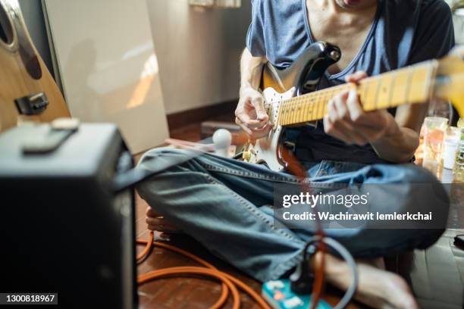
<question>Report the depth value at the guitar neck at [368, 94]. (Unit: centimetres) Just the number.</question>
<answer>115.3</answer>
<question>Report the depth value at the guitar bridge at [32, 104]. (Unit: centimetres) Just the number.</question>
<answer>151.3</answer>
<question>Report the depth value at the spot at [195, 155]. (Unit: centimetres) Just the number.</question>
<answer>146.6</answer>
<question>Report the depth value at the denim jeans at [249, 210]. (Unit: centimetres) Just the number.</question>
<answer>140.9</answer>
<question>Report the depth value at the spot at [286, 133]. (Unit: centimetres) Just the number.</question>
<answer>156.1</answer>
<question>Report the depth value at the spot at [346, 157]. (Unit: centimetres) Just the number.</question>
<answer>147.5</answer>
